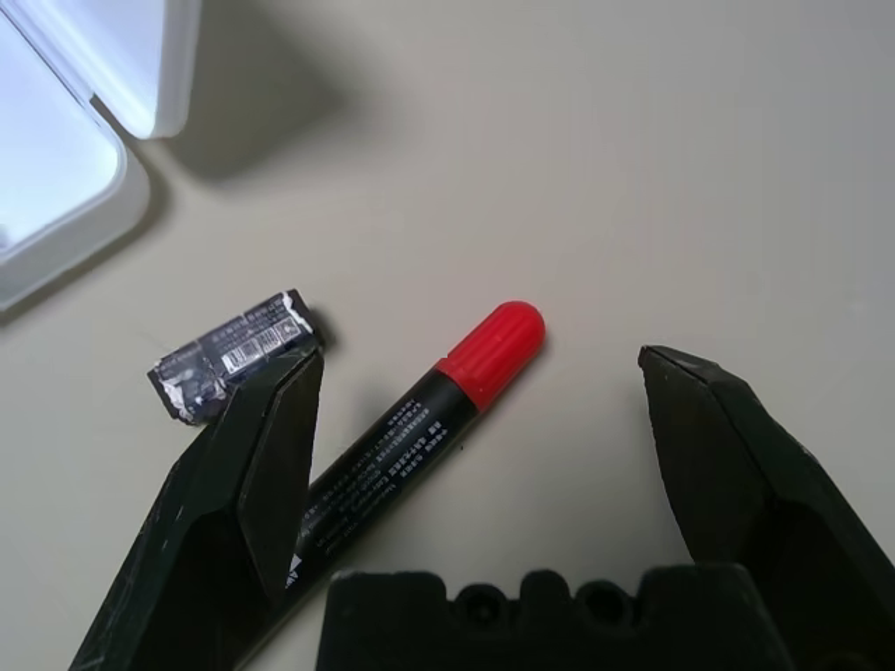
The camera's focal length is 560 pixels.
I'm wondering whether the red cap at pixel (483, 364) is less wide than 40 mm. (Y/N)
Y
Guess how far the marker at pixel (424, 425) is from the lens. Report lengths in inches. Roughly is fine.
Approx. 5 in
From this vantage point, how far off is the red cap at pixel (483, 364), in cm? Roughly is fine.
Approx. 14 cm
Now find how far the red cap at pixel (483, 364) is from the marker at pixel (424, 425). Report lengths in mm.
Approx. 22 mm
